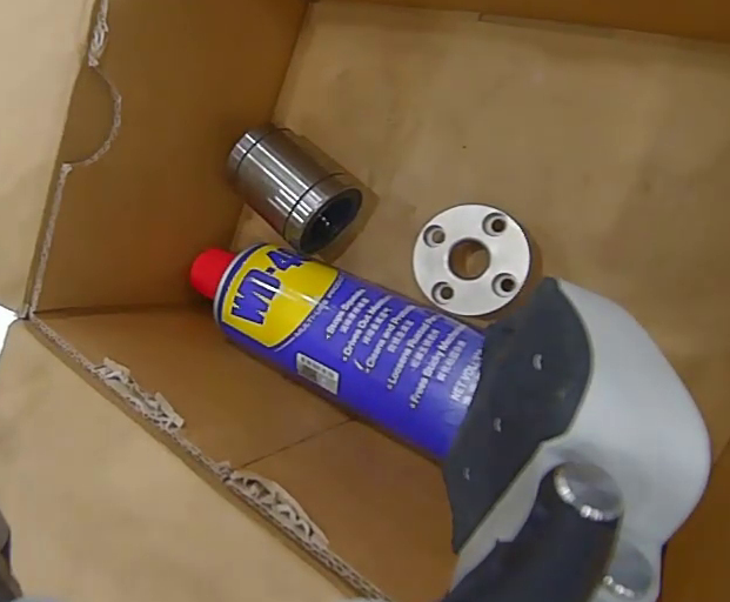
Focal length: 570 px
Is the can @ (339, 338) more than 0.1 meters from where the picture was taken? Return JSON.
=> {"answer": true}
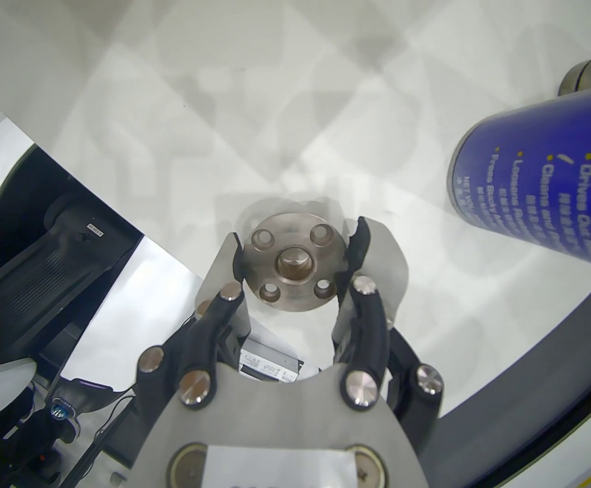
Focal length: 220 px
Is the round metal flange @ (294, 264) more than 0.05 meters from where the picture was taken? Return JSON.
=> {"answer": true}
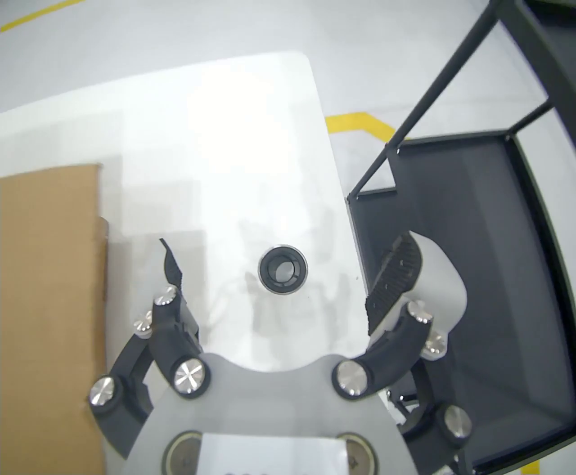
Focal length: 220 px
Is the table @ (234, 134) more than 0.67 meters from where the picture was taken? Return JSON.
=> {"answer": false}
